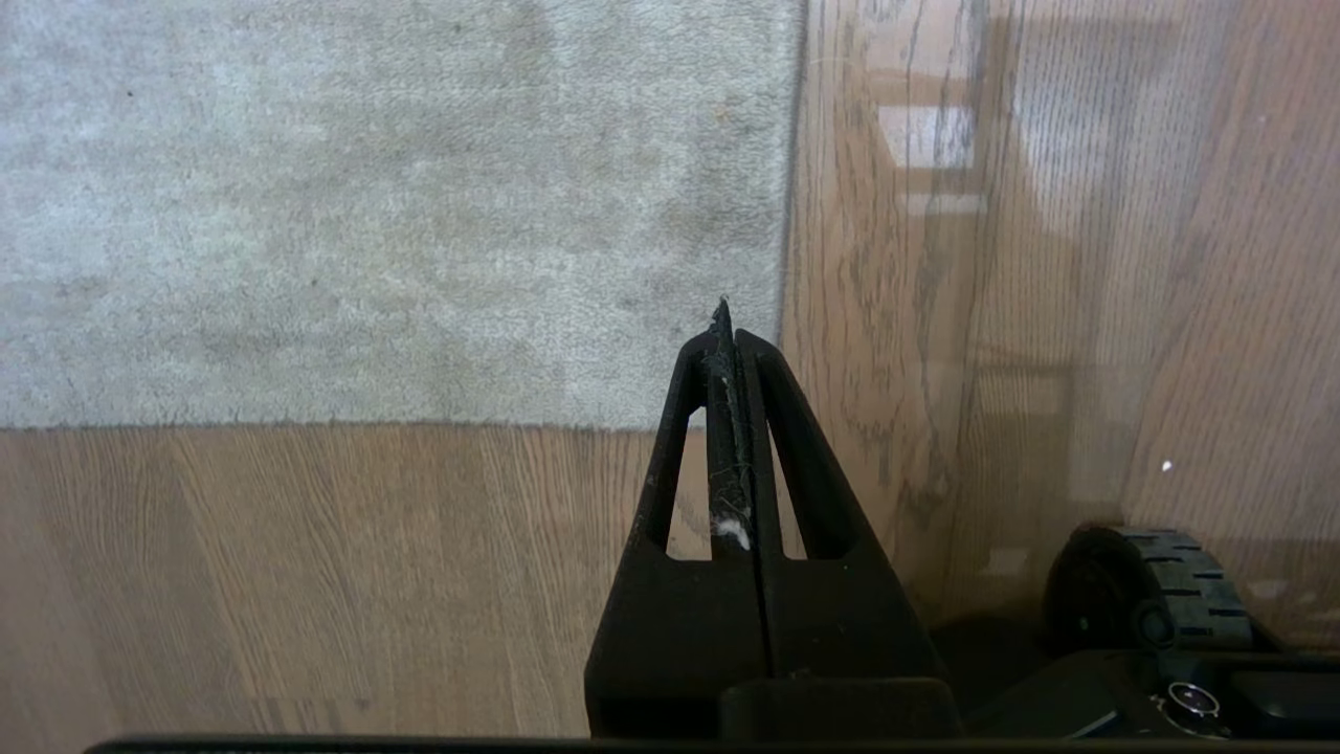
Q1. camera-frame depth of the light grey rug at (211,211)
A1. Approx. 47.1 cm

